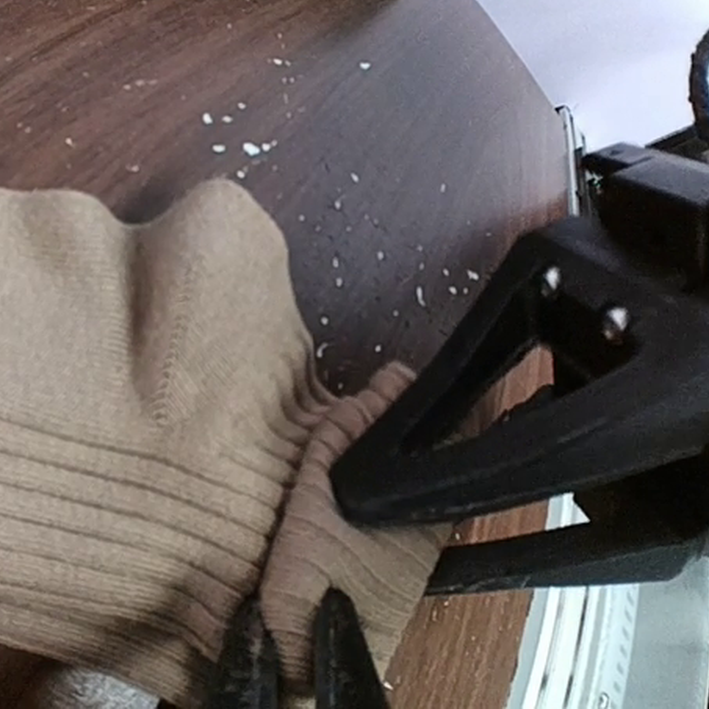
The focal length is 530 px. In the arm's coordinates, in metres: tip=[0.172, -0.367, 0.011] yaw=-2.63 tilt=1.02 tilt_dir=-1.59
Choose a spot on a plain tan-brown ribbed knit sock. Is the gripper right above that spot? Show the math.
Plain tan-brown ribbed knit sock: at (50, 410)
Where the gripper would land: (294, 617)
Error right in the image ≈ -0.049 m
Error up in the image ≈ 0.033 m
Image right, in the arm's axes = (cos(yaw), sin(yaw)) = (cos(-2.63), sin(-2.63)) = (-0.872, -0.490)
Image up, in the arm's axes = (-sin(yaw), cos(yaw)) = (0.490, -0.872)
Move = error right · image right + error up · image up = -0.049 · (-0.872, -0.490) + 0.033 · (0.490, -0.872) = (0.059, -0.005) m
Goal = tip + move = (0.172, -0.367) + (0.059, -0.005) = (0.231, -0.372) m
Length of the move = √(0.059² + (-0.005)²) = 0.059 m
Lined up (within 0.02 m)? 0.059 ≥ 0.02, so no
